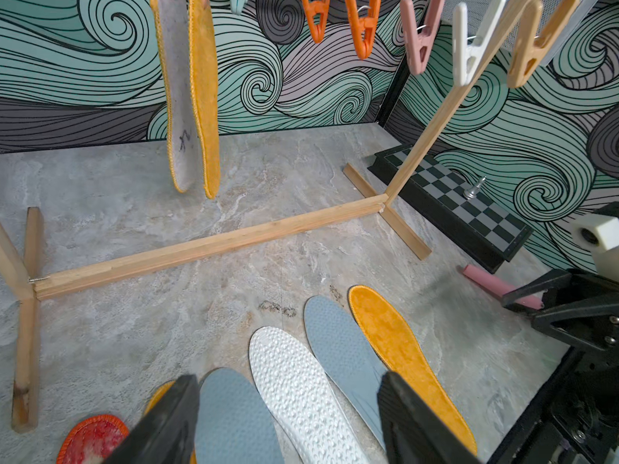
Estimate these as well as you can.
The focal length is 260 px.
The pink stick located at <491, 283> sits 21 inches from the camera.
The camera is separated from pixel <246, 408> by 11 inches.
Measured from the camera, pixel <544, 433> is 15 inches away.
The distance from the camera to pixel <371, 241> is 21 inches.
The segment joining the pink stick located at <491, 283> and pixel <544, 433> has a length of 9 inches.
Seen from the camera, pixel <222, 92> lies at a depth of 24 inches.
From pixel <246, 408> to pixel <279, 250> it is 9 inches.
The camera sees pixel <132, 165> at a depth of 18 inches.
